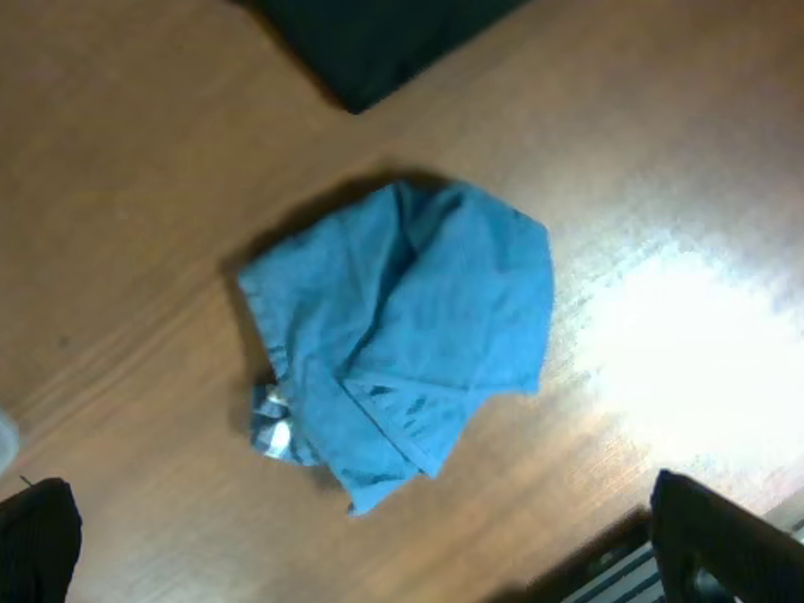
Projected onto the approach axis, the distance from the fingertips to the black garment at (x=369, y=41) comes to 259 mm.
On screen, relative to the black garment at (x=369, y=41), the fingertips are lower.
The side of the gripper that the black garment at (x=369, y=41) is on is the right.
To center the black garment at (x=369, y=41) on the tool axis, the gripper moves 12 mm right and 77 mm up.
